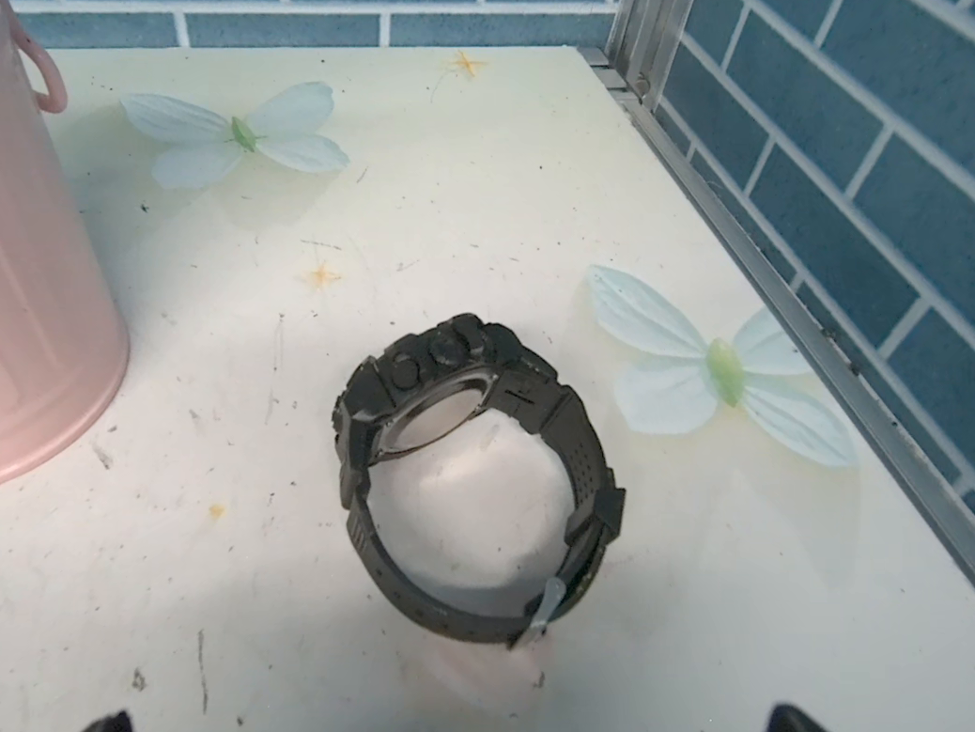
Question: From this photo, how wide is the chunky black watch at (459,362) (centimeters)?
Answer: 7.7 centimeters

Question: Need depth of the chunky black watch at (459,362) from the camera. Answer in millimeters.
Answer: 174 millimeters

